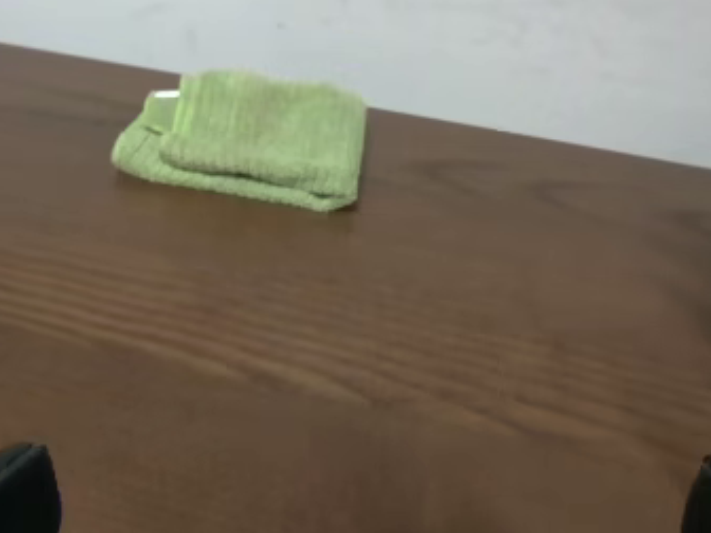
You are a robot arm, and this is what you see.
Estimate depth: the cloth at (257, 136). 48.2 centimeters
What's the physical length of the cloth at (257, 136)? 15.9 centimeters
